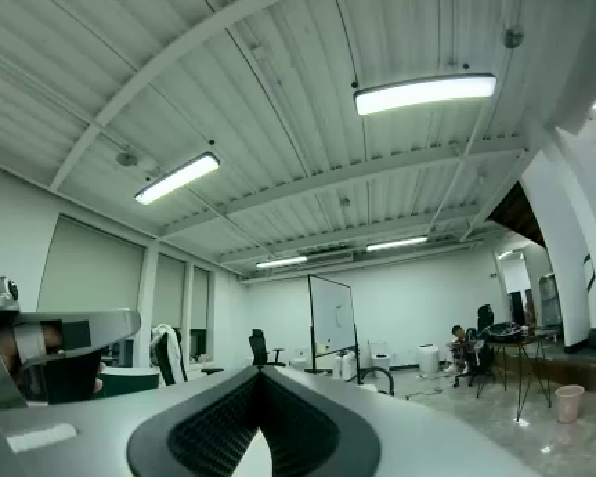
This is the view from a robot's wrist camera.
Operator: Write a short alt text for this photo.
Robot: A wide-angle view from a gripper shows a white room with bright ceiling lights, office chairs and a standing whiteboard.
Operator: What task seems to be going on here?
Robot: No clear task can be seen; the gripper is pointed out across the room and isn't plainly holding anything.
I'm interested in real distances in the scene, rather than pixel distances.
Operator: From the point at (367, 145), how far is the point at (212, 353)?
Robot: The distance is about 459 cm.
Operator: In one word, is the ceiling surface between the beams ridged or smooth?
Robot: Ridged
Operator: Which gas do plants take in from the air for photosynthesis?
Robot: Carbon dioxide
